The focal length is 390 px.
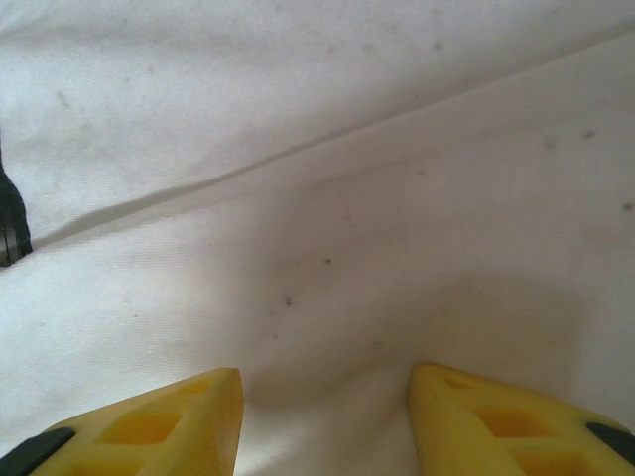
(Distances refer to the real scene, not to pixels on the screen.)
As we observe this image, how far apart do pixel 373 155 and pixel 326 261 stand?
29 mm

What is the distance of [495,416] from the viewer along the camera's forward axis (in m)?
0.070

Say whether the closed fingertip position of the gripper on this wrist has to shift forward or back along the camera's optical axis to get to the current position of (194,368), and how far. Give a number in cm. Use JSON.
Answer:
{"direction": "forward", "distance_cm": 2.2}

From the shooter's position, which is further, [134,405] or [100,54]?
[100,54]

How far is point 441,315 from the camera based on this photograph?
9.3 cm

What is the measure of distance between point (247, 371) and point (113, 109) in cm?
9.2

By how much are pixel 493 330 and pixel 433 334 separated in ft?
0.045

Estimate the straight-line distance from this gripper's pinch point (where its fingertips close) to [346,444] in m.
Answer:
0.021

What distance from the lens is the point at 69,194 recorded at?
0.427 feet

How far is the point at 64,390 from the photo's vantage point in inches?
5.21

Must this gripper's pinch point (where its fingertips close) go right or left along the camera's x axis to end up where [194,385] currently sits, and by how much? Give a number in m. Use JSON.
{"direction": "left", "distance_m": 0.027}

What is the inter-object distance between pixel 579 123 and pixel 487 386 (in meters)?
0.059

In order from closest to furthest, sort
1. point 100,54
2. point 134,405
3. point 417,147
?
point 134,405
point 417,147
point 100,54

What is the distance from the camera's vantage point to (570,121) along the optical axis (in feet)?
0.275

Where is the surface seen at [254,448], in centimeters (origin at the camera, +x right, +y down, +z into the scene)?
(-1.8, 5.8, 10.9)

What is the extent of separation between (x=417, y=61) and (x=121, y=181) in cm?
9.4

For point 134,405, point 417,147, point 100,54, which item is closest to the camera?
point 134,405

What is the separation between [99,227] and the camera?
0.414ft

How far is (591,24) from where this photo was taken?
8.2cm

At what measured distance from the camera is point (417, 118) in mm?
94

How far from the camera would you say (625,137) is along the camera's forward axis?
81 mm

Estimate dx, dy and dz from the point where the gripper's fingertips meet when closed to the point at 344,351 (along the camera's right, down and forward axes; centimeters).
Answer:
(0.5, -0.6, 0.8)

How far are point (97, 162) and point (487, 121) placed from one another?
0.382ft

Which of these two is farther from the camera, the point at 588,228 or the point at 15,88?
the point at 15,88

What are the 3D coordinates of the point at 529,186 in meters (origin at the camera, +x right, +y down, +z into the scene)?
(0.047, -0.012, 0.087)

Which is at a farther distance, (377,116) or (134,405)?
(377,116)

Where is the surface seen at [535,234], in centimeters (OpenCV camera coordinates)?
(4.8, -0.2, 8.6)
